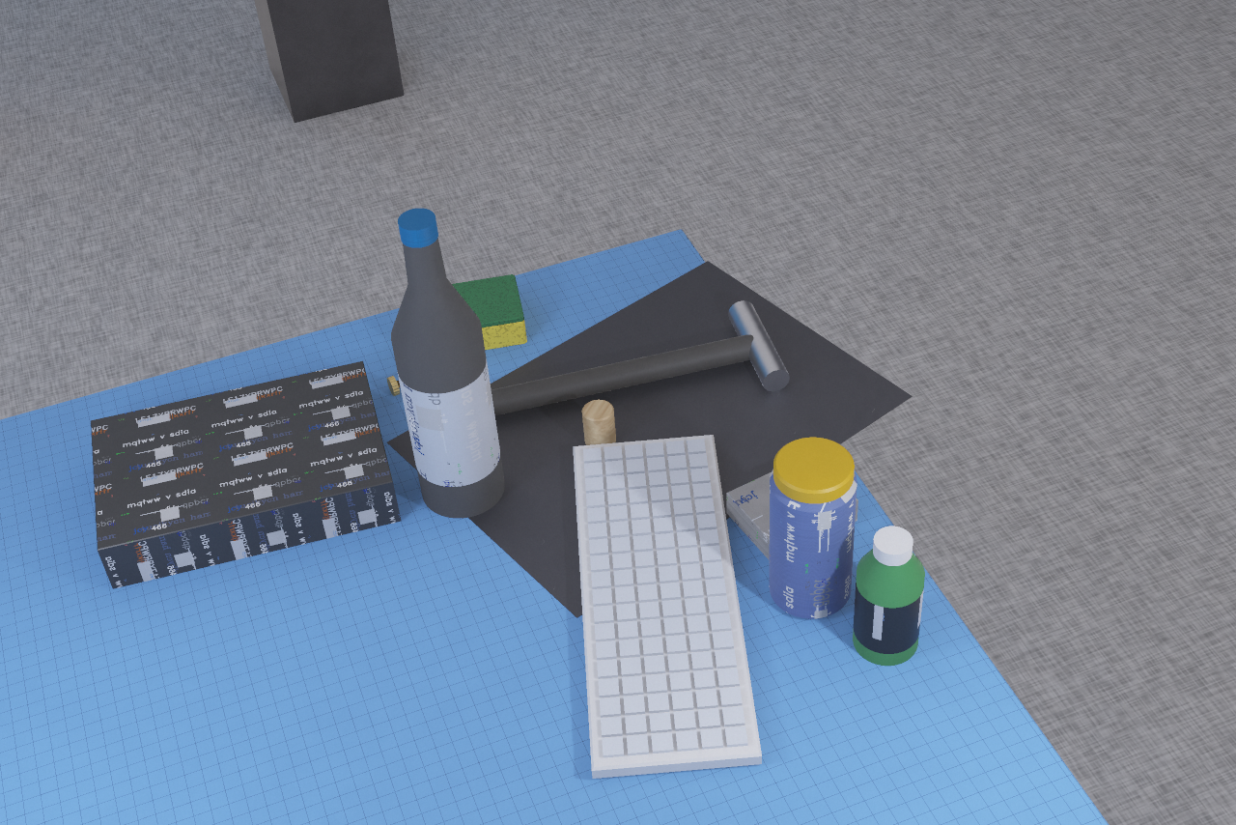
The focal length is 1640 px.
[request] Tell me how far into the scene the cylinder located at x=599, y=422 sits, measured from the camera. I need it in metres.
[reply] Roughly 1.50 meters.
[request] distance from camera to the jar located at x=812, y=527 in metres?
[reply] Roughly 1.28 meters.
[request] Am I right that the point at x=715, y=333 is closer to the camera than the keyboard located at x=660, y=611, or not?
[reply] No.
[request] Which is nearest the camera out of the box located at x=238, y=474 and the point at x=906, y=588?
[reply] The point at x=906, y=588.
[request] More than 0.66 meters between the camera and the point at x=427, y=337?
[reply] Yes.
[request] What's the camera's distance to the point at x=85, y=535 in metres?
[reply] Roughly 1.48 meters.
